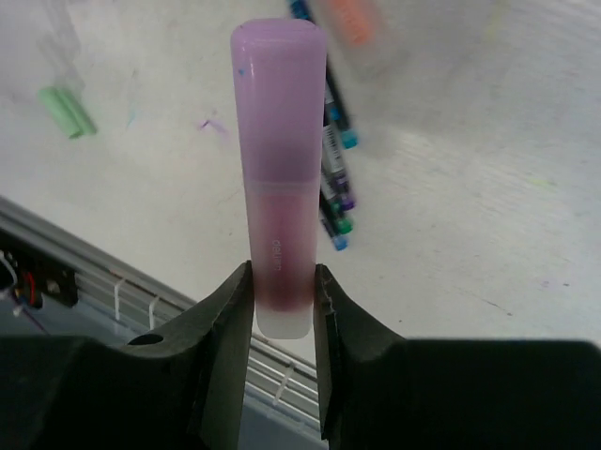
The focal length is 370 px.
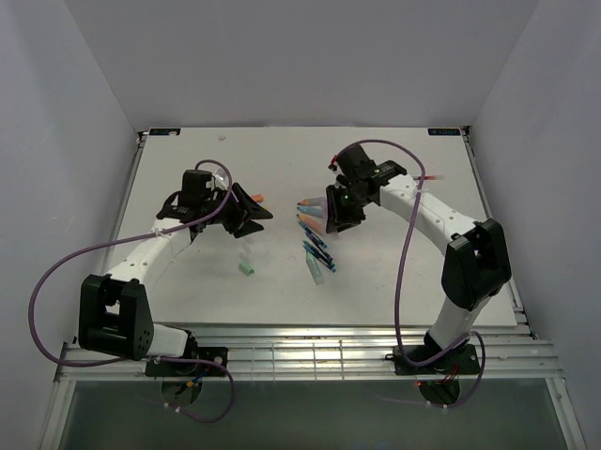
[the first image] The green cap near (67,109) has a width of 24 millimeters.
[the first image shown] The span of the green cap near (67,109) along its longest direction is 43 millimeters.
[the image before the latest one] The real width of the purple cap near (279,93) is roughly 23 millimeters.
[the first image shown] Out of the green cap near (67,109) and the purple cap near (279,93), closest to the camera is the purple cap.
